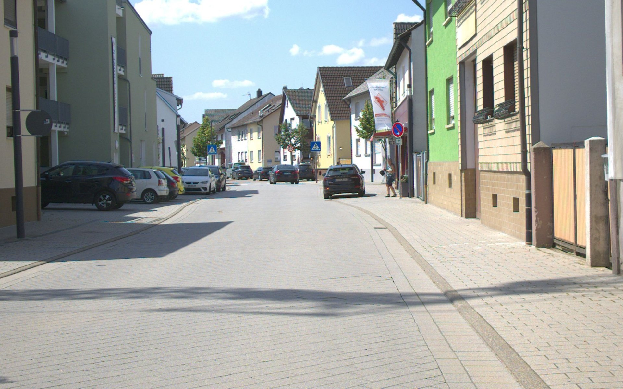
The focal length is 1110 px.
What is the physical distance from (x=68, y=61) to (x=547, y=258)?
129 feet

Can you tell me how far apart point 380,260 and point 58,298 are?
603 cm

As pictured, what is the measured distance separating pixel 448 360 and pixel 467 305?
2918 millimetres

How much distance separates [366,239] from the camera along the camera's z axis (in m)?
22.1

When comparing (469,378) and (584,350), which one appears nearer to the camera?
(469,378)

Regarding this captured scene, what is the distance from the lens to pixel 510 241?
19816 mm

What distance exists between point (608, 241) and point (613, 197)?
57 centimetres

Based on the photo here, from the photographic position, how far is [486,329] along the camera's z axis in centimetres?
976

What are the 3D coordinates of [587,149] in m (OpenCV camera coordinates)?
(4.01, -0.59, 16.07)

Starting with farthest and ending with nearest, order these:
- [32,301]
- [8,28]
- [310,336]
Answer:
1. [8,28]
2. [32,301]
3. [310,336]

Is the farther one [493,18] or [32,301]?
[493,18]

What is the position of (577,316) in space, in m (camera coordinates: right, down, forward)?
(2.47, 1.15, 10.22)

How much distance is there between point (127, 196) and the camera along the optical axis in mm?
37714

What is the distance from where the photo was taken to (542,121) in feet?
59.6

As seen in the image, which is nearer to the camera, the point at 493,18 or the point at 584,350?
the point at 584,350

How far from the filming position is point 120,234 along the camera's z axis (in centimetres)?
2506

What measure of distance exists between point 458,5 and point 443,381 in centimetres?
2507

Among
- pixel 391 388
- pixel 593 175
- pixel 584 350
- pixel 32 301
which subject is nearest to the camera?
pixel 391 388

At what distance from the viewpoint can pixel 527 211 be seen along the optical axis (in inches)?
808

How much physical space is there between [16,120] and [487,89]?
470 inches

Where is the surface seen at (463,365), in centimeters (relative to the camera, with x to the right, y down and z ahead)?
(112, 127, 810)

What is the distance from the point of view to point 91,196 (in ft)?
124

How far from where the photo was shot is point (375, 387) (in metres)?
7.40
